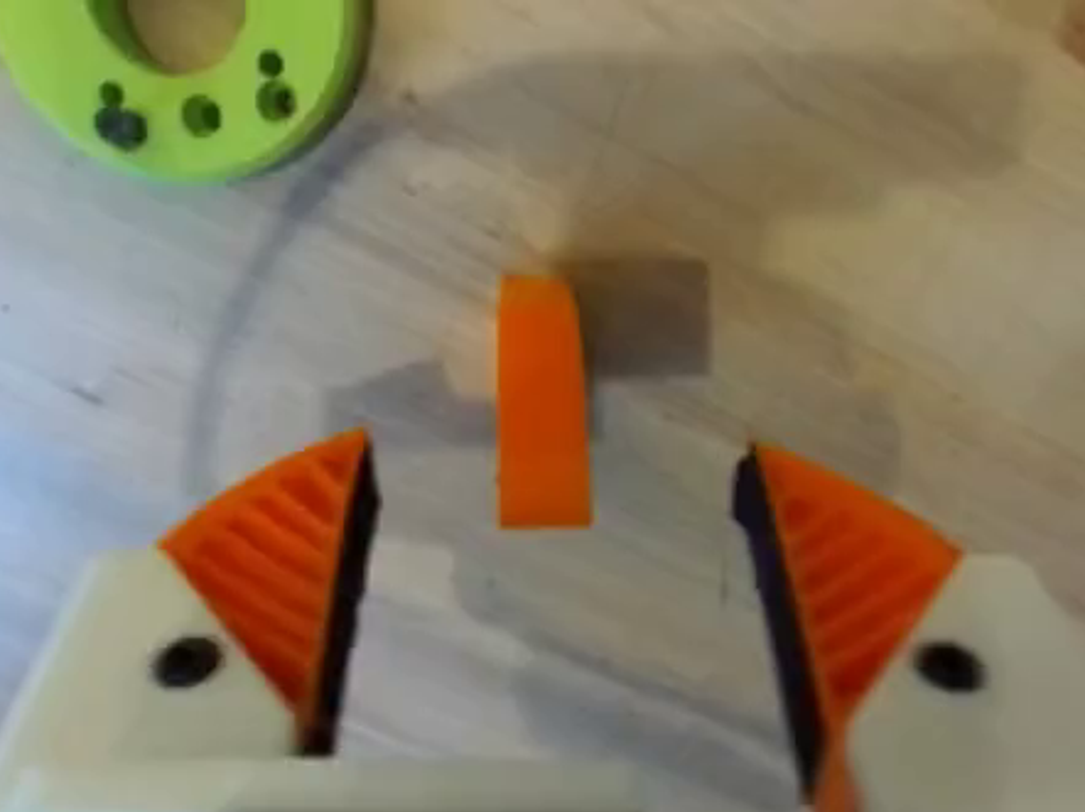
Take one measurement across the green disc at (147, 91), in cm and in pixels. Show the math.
Actual span ~ 8.1 cm
Edge pixels: (20, 91), (354, 91)
Span in pixels = 354 - 20 = 334 px
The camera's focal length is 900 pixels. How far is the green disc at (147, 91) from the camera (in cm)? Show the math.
Depth = focal length * actual span / span in pixels = 900 * 8.1 / 334 = 21.8 cm
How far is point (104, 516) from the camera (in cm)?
27.6
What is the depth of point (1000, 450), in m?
0.283
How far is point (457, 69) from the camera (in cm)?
24.2
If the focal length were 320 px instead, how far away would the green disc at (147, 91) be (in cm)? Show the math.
Depth = focal length * actual span / span in pixels = 320 * 8.1 / 334 = 7.8 cm
